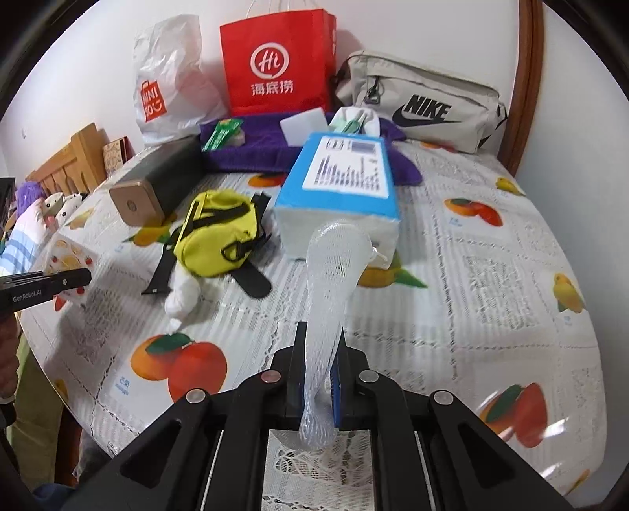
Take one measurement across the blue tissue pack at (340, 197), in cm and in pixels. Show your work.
True span ~ 8.6 cm
Edge pixels: (279, 191), (396, 204)
Span in the image = sqrt((396 - 279)**2 + (204 - 191)**2) = 118 px
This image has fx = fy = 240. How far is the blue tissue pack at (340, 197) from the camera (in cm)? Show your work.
Distance from the camera = focal length * true span / span in the image = 240 * 8.6 / 118 = 17.5 cm
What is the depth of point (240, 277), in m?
0.187
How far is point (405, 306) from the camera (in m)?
0.170
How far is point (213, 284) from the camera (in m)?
0.184
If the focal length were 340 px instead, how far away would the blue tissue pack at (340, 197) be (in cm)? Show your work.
Distance from the camera = focal length * true span / span in the image = 340 * 8.6 / 118 = 24.8 cm
